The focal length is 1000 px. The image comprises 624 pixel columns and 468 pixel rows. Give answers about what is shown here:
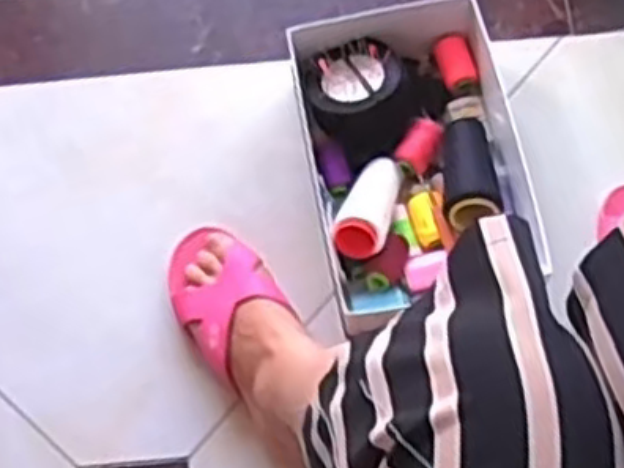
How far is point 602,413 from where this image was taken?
0.404 m

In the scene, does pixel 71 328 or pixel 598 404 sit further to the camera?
pixel 71 328

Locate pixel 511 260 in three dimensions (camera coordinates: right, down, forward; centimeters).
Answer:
(8.8, 1.2, 44.1)

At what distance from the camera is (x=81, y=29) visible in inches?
42.19

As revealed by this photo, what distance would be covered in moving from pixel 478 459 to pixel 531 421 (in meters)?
0.026

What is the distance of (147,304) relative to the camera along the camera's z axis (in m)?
0.952

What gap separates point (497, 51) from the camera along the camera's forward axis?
1026 millimetres

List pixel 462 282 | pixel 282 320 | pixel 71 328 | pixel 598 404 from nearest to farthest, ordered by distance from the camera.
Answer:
pixel 598 404
pixel 462 282
pixel 282 320
pixel 71 328

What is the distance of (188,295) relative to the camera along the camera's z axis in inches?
35.94

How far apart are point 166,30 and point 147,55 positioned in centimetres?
3.4

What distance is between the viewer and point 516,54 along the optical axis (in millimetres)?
1025

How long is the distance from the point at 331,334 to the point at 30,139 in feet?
1.234

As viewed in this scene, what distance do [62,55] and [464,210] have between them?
46.7 centimetres

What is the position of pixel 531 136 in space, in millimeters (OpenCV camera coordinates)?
(224, -100, 1009)

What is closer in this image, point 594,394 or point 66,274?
point 594,394

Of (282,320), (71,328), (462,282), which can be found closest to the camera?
(462,282)

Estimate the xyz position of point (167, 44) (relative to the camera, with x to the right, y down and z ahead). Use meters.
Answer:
(-0.150, -0.197, 1.047)

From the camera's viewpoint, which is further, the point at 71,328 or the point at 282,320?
the point at 71,328

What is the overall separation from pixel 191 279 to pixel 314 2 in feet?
1.087

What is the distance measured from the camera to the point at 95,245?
978 mm

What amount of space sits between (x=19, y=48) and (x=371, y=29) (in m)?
0.390

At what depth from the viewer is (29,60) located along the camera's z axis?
3.491 ft

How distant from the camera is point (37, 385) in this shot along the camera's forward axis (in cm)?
93.3
